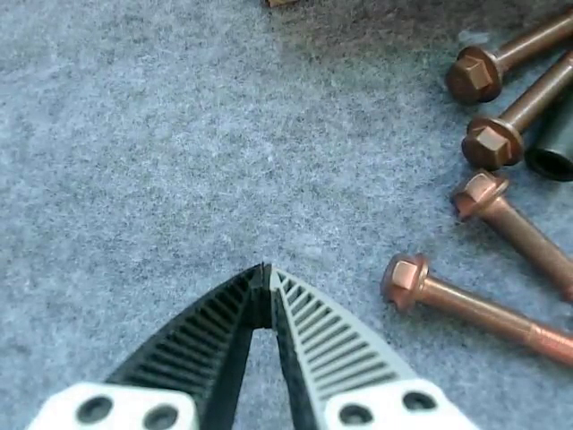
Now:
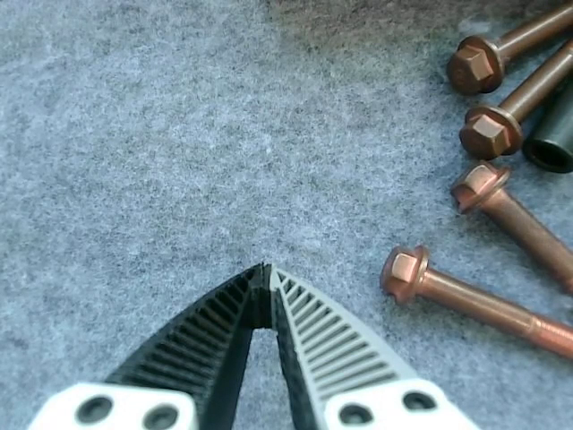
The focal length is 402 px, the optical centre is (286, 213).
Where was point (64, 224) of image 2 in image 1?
[68, 231]
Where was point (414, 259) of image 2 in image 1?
[415, 266]
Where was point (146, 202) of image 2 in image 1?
[148, 210]
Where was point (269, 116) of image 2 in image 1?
[270, 124]
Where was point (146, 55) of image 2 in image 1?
[149, 64]
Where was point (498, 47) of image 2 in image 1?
[496, 58]
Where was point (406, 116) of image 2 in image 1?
[406, 124]
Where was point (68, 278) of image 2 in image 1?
[71, 284]
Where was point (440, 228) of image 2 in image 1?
[440, 236]
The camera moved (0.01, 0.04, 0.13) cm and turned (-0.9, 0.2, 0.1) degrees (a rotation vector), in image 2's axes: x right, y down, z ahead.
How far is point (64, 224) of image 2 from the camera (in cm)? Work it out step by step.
Match in image 1: (68, 231)
Lens distortion: small
Without the rotation = (68, 231) rotated by (0.9, -0.2, -0.1) degrees = (66, 225)
Shift in x = 66 - 64 = 2 px, too small to triangulate
Depth by eye ≈ 15.4 cm
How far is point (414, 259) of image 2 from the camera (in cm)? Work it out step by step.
Match in image 1: (415, 266)
Lens distortion: small
Without the rotation = (415, 266) rotated by (0.9, -0.2, -0.1) degrees = (413, 259)
Shift in x = 413 - 414 = -1 px, too small to triangulate
Depth by eye ≈ 12.7 cm
